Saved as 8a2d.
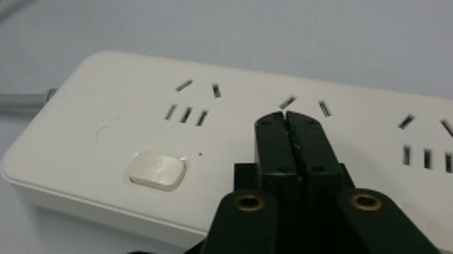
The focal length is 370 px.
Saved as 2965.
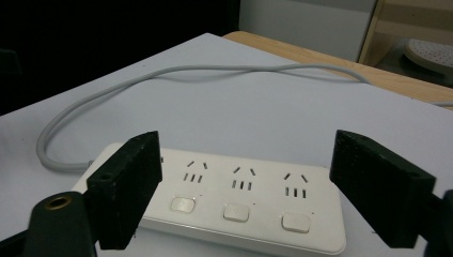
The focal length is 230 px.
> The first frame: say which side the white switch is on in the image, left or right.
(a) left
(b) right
(a) left
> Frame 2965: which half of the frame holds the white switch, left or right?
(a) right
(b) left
(a) right
